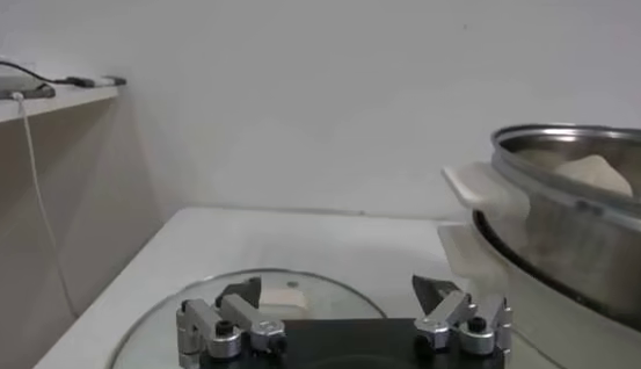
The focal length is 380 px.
more distant of the spot at (476, 244) / the spot at (125, 149): The spot at (125, 149).
depth to the spot at (37, 11): 23.8 in.
the spot at (234, 223) depth value: 25.2 in.
the spot at (210, 180) depth estimate: 26.9 in.
the spot at (108, 165) distance from the spot at (135, 156): 2.2 in.
the spot at (108, 165) depth value: 26.8 in.
